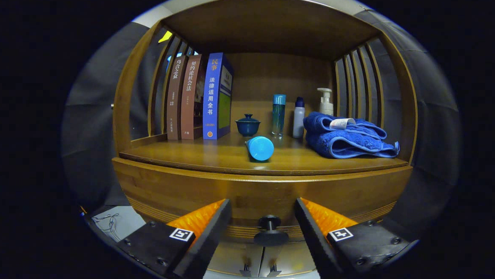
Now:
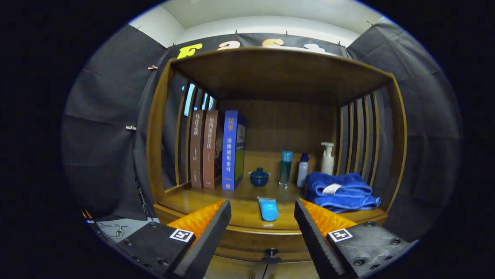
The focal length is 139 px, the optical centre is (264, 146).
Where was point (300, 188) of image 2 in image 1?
[296, 138]
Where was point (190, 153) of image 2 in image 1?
[167, 100]
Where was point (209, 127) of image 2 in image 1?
[190, 69]
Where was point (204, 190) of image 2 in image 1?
[182, 141]
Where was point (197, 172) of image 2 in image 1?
[174, 120]
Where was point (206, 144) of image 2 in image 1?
[186, 86]
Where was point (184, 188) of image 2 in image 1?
[158, 140]
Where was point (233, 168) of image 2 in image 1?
[215, 111]
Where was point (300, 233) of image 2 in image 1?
[310, 176]
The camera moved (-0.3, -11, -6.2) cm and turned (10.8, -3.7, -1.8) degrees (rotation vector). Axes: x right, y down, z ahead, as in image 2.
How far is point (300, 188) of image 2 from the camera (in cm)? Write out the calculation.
Same point in image 1: (296, 138)
Lens distortion: too large to triangulate
Estimated depth ~ 44.7 cm
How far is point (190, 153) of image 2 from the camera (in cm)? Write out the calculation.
Same point in image 1: (167, 100)
Lens distortion: too large to triangulate
Estimated depth ~ 36.7 cm
